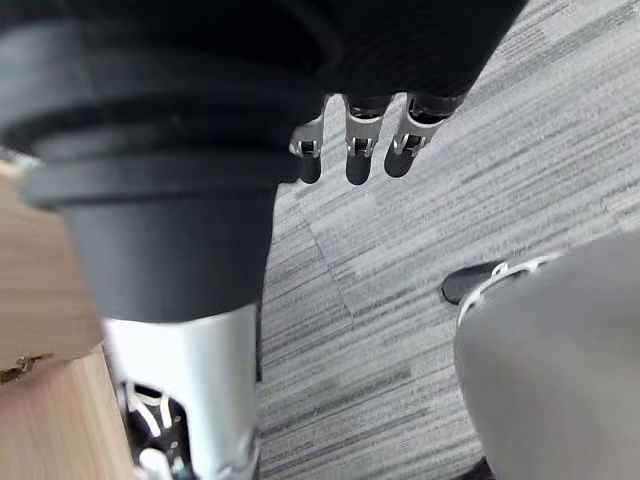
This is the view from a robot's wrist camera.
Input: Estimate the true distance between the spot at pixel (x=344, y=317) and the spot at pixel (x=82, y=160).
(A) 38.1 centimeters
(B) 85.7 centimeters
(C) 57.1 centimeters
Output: (C) 57.1 centimeters
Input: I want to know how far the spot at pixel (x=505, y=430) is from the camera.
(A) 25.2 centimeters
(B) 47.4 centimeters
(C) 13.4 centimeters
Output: (C) 13.4 centimeters
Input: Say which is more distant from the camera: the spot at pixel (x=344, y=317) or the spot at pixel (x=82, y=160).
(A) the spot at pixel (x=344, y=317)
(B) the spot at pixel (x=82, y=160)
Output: (A) the spot at pixel (x=344, y=317)
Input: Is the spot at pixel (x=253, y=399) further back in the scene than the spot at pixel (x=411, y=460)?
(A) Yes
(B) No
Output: (B) No
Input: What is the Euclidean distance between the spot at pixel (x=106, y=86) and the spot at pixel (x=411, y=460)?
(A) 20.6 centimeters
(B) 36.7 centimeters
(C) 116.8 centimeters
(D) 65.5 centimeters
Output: (D) 65.5 centimeters
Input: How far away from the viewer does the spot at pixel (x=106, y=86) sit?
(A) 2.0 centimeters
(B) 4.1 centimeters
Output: (B) 4.1 centimeters
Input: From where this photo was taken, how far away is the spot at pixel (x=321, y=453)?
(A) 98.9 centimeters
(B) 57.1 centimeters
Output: (B) 57.1 centimeters
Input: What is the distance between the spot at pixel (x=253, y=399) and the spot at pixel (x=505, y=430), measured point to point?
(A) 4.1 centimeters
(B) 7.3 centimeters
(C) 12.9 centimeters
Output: (C) 12.9 centimeters
